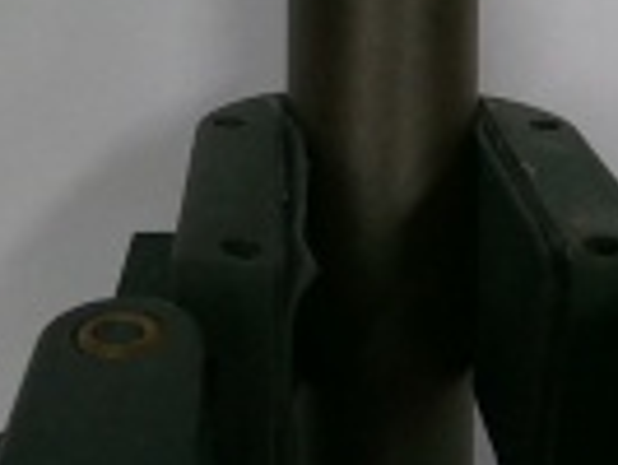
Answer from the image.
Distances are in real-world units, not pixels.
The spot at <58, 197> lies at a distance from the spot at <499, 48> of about 0.053 m.
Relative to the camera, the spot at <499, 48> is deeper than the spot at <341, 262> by 0.027 m.
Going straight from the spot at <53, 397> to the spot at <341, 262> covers 0.030 m.
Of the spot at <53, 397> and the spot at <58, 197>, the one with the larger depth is the spot at <58, 197>.
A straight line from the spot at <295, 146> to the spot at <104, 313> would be 0.024 m long.
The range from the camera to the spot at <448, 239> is 0.088 m.
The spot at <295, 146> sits 0.088 m from the camera.
